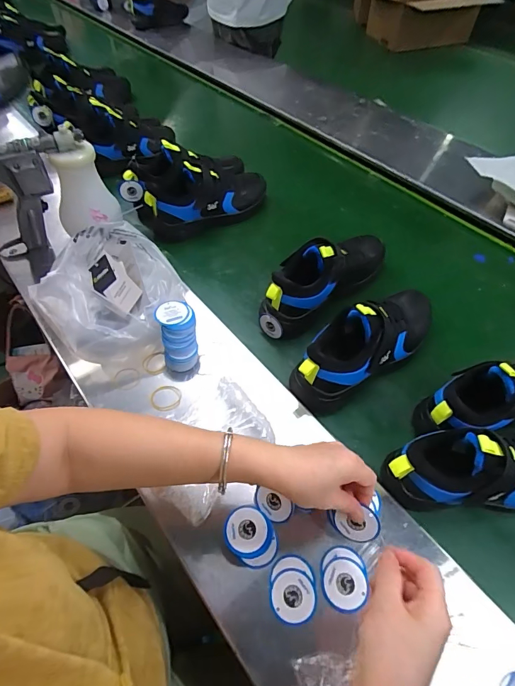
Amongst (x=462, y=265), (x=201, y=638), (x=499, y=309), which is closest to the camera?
(x=201, y=638)

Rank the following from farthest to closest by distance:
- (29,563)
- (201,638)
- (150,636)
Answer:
1. (201,638)
2. (150,636)
3. (29,563)

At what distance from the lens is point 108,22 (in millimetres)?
1428

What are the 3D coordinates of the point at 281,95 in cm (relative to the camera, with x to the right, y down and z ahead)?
(6.6, -72.1, 108.4)

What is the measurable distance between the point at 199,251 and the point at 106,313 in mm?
287

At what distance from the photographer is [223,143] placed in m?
1.038

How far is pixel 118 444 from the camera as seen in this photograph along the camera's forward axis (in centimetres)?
35.4

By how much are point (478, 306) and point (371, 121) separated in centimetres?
63.2

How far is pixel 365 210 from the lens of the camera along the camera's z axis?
2.786 ft

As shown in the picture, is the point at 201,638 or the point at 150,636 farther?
the point at 201,638

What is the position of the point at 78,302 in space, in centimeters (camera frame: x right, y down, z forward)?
(-26.1, -6.0, 53.8)

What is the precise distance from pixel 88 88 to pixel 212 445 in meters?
1.071

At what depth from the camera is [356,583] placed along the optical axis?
415 mm

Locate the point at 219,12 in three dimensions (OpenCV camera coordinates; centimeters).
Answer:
(-12.9, -109.6, 122.2)

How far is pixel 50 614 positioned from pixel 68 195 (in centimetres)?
60.5

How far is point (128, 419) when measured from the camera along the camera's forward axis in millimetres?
367

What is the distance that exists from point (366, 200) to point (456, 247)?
0.222m

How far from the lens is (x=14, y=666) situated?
229 millimetres

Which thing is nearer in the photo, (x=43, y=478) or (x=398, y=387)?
(x=43, y=478)

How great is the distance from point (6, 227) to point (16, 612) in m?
0.791

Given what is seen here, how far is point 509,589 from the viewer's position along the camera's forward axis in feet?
1.477

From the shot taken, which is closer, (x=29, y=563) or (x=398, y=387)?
(x=29, y=563)

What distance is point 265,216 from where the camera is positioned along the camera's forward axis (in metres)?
0.836
